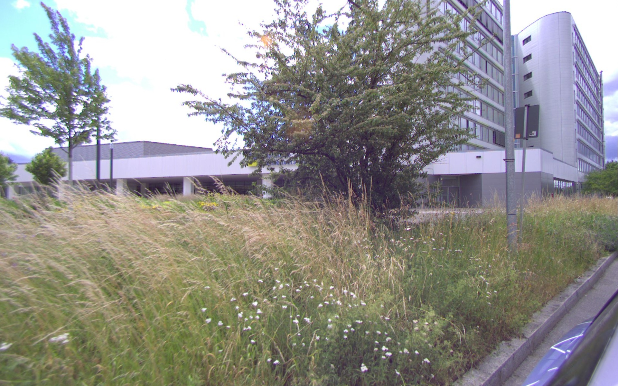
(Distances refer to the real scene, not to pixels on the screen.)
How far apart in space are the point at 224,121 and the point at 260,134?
1.49 meters

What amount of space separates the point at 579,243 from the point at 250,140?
7470 millimetres

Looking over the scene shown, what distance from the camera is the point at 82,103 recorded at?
10410 mm

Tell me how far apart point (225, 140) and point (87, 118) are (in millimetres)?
6887

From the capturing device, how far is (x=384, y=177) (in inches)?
304

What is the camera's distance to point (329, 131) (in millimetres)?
5616

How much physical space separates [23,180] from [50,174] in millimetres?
17396

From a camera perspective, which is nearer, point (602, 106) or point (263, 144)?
point (263, 144)

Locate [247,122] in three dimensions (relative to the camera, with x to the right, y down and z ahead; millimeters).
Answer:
(-1330, -1478, 7367)

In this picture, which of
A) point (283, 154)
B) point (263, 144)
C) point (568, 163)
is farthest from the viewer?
point (568, 163)

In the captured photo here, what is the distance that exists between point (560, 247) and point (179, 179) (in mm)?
42666

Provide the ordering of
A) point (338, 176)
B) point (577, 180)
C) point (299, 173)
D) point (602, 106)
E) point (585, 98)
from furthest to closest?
point (602, 106)
point (585, 98)
point (577, 180)
point (299, 173)
point (338, 176)

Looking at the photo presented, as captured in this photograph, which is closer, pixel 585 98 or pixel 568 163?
pixel 568 163

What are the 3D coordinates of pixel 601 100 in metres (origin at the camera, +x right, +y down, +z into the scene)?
(72.47, -20.79, 78.01)

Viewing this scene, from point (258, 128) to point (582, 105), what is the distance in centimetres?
7332

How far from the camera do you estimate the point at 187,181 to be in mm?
35695

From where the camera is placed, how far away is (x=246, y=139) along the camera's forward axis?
7.86m

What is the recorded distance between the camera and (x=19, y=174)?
43.0 meters

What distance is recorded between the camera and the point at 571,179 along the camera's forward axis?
48.0 meters

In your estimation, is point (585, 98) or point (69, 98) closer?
point (69, 98)

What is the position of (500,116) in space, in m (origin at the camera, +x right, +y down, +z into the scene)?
(30.55, -10.98, 49.79)

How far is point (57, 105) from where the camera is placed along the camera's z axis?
9.27 m

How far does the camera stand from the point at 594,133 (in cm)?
6866
